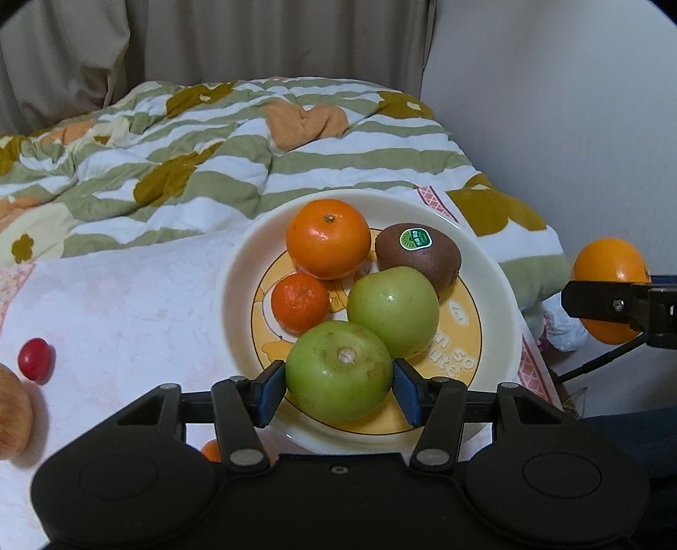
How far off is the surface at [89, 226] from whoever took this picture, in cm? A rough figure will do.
47 centimeters.
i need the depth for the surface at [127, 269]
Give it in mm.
227 millimeters.
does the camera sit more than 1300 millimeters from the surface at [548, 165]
Nope.
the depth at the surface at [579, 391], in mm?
589 millimeters.
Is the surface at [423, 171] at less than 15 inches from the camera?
Nope.
